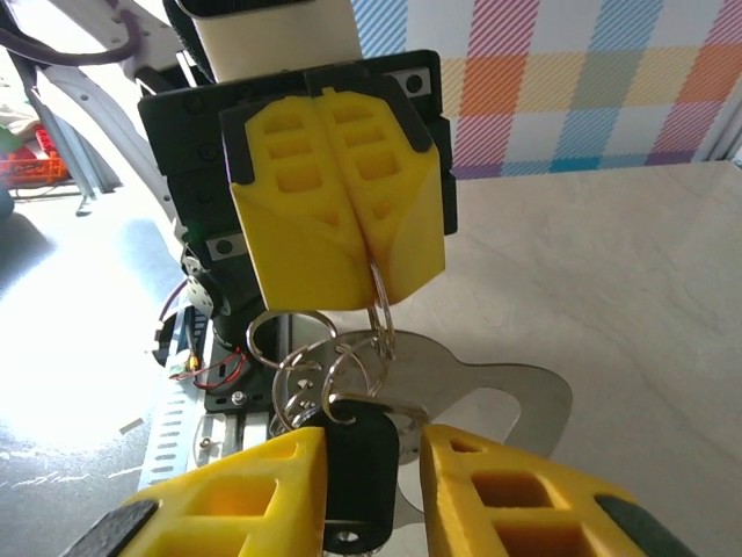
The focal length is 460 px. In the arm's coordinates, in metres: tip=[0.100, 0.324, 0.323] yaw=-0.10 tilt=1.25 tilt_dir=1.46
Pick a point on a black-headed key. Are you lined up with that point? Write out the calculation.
Black-headed key: at (359, 464)
Where the gripper would land if it went straight down: (372, 465)
Offset right in the picture ≈ -0.003 m
Offset up in the picture ≈ 0.000 m
Picture right, in the arm's axes = (cos(yaw), sin(yaw)) = (cos(-0.10), sin(-0.10)) = (0.995, -0.100)
Picture up, in the arm's axes = (-sin(yaw), cos(yaw)) = (0.100, 0.995)
Move = offset right × picture right + offset up × picture up = -0.003 × (0.995, -0.100) + 0.000 × (0.100, 0.995) = (-0.003, 0.000) m
Goal = tip + move = (0.100, 0.324) + (-0.003, 0.000) = (0.097, 0.324) m
Length of the move = √((-0.003)² + 0.000²) = 0.003 m
Lined up (within 0.02 m)? 0.003 < 0.02, so yes
